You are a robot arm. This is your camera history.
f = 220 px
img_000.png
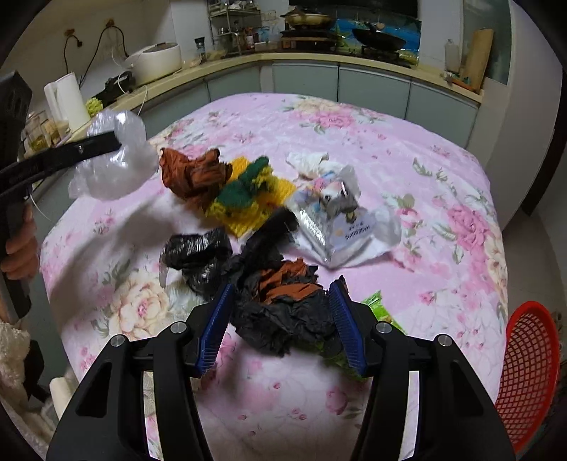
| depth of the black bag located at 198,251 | 14.3 cm |
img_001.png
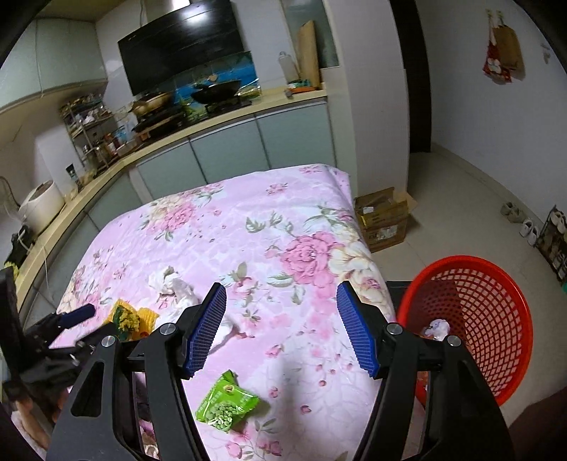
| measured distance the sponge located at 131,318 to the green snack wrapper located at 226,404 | 14.6 cm |
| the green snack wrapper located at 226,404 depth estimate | 13.5 cm |
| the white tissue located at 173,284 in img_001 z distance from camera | 22.2 cm |
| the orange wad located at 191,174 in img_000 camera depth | 16.1 cm |
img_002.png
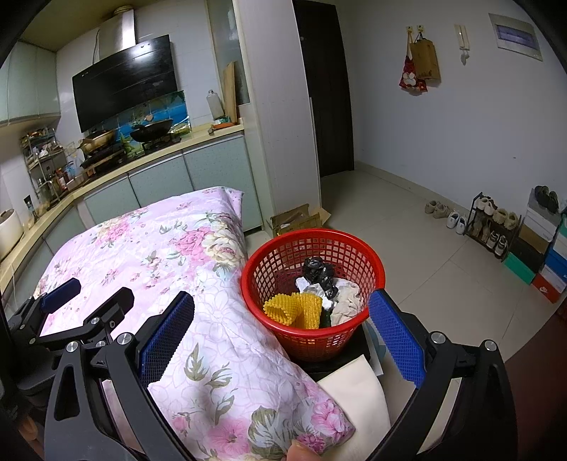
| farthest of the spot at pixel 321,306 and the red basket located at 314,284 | the red basket located at 314,284 |
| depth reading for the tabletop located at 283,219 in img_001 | 33.3 cm |
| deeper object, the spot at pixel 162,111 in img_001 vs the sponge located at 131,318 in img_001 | the spot at pixel 162,111 in img_001 |
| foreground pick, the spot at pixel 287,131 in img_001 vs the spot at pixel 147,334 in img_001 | the spot at pixel 147,334 in img_001 |
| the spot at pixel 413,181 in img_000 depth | 24.1 cm |
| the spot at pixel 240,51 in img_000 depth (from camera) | 97.1 cm |
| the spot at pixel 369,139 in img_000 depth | 31.1 cm |
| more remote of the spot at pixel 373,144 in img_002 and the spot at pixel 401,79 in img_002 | the spot at pixel 373,144 in img_002 |
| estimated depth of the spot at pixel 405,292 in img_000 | 15.2 cm |
